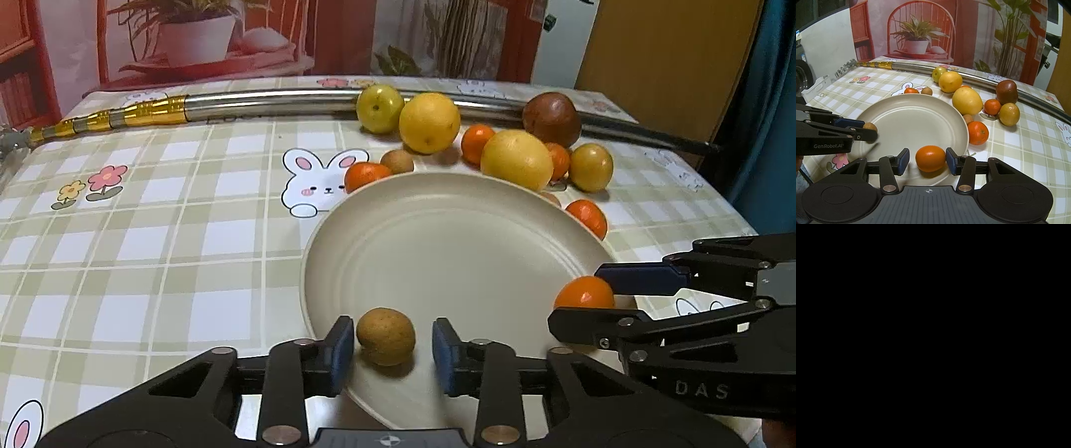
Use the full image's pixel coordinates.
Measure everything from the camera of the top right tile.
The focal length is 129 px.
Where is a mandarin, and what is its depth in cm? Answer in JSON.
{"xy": [930, 158], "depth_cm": 14.8}
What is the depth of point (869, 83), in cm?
37.2
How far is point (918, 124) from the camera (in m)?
0.232
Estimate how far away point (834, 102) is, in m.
0.306
